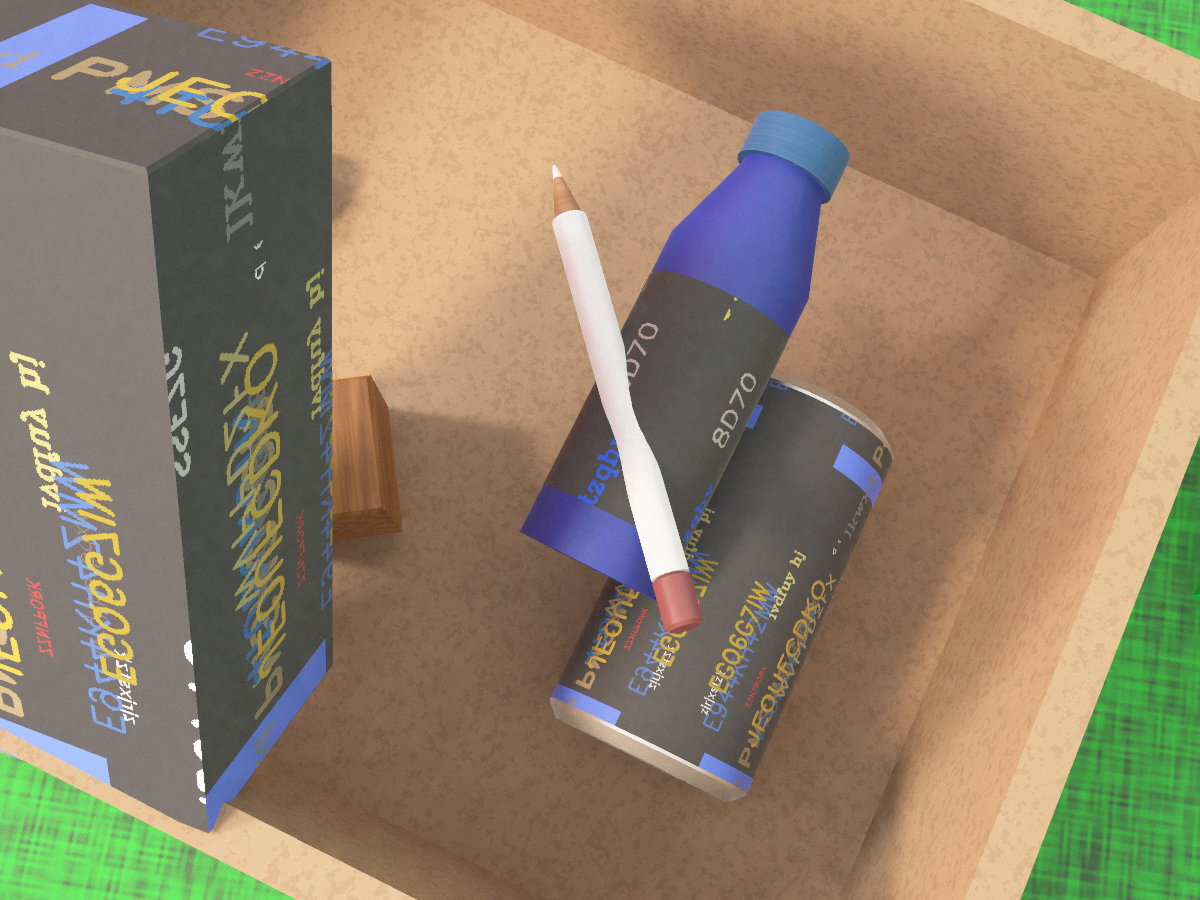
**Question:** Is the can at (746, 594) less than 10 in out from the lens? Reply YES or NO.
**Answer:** NO

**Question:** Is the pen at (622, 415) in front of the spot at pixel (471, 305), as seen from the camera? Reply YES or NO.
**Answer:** YES

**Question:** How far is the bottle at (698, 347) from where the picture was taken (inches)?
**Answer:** That's 13.9 in.

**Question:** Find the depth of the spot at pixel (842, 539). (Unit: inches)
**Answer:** I'd estimate 15.5 in.

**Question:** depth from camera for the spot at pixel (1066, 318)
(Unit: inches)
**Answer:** The camera is 18.4 in from the spot at pixel (1066, 318).

